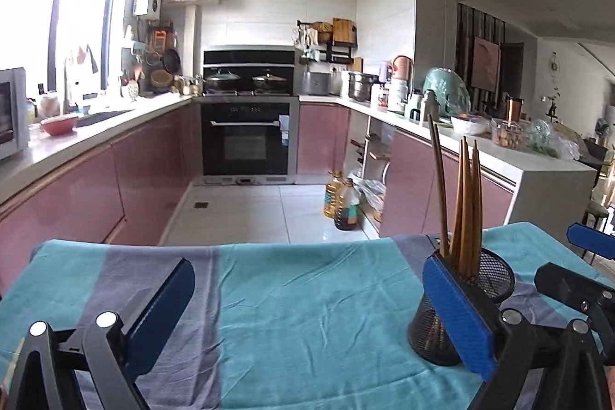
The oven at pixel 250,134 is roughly 0.77 metres across.
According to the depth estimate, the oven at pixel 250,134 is 2.24 metres from the camera.
